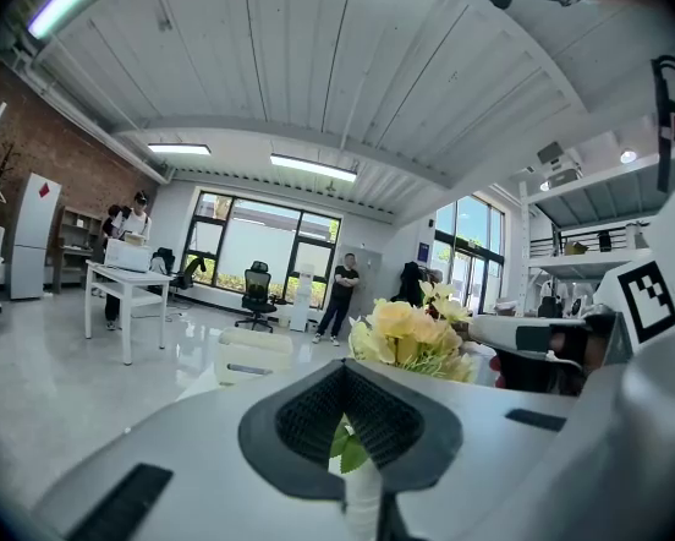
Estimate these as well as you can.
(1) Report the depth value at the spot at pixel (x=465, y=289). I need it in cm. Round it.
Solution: 470 centimeters
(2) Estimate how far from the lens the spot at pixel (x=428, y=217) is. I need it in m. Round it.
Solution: 4.34 meters
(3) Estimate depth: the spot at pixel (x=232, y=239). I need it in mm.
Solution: 3743 millimeters
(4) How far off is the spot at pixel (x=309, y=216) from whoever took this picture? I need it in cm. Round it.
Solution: 405 centimeters
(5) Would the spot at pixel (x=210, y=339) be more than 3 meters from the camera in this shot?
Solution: no
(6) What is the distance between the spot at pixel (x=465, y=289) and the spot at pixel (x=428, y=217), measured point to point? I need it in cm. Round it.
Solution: 239 centimeters
